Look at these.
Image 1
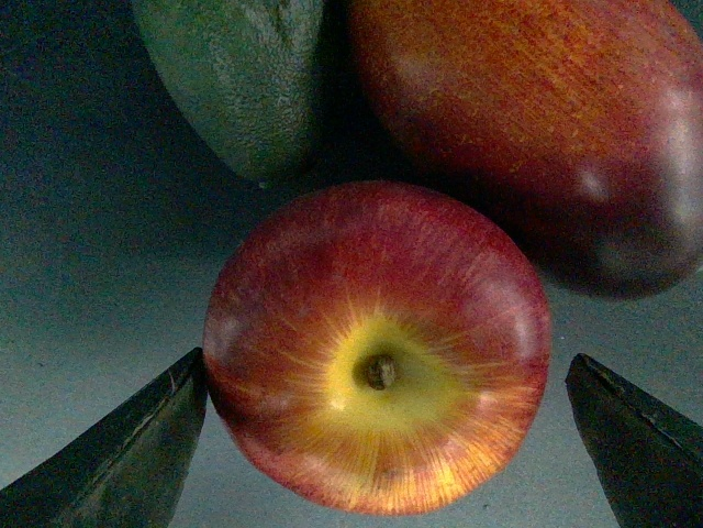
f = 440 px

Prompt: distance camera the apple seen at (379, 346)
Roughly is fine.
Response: about 3 inches

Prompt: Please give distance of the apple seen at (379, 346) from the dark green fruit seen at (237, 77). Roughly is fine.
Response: about 3 inches

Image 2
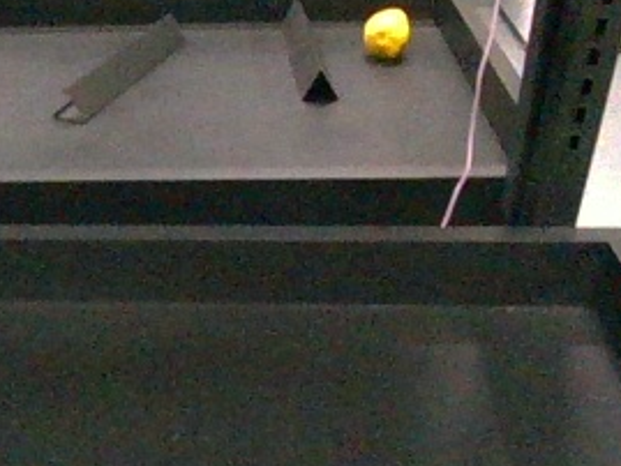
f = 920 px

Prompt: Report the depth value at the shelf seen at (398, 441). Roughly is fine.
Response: about 28 inches

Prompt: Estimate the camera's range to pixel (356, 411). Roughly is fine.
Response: about 29 inches

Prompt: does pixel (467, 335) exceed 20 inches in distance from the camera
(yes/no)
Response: yes

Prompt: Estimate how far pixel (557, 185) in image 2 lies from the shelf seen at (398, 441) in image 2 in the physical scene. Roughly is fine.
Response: about 12 inches

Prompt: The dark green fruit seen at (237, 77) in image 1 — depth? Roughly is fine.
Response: about 4 inches

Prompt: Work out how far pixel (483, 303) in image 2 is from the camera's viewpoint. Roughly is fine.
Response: about 34 inches

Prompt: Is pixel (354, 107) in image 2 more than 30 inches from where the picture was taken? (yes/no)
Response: yes

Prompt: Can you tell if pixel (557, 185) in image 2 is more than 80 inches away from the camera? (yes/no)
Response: no

